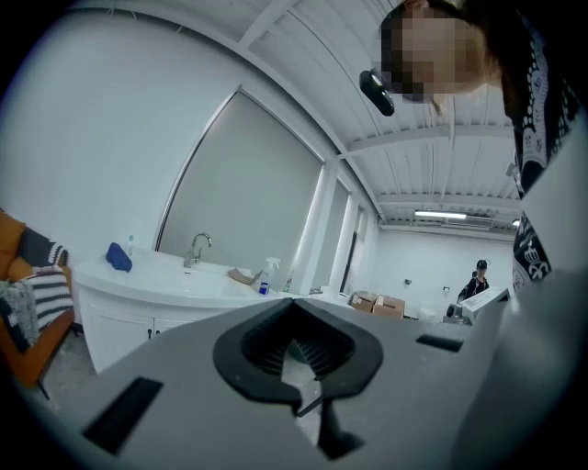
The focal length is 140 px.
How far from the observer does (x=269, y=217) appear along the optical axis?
1.53 metres

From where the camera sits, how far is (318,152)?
1944mm

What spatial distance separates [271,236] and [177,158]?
1151mm

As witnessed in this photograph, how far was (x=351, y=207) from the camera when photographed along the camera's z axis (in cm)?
277.6

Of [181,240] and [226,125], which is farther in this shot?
[226,125]

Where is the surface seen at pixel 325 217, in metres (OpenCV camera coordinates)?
(0.510, -0.225, 1.990)

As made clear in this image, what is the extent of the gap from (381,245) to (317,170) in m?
3.28

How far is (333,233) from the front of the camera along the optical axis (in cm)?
249.4

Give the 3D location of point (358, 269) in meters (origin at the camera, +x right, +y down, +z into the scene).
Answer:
(1.623, 0.888, 3.067)

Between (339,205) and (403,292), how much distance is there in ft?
10.62

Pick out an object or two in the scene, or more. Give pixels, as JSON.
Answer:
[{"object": "cabinet", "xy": [121, 332]}]

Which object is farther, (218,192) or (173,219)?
(218,192)

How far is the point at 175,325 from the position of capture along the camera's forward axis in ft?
1.43

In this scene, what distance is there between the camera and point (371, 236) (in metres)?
3.45

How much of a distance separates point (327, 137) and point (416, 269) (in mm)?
4115

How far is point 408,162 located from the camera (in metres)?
1.81

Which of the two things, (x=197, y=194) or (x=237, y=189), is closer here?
(x=197, y=194)

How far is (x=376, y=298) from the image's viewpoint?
249.5 centimetres
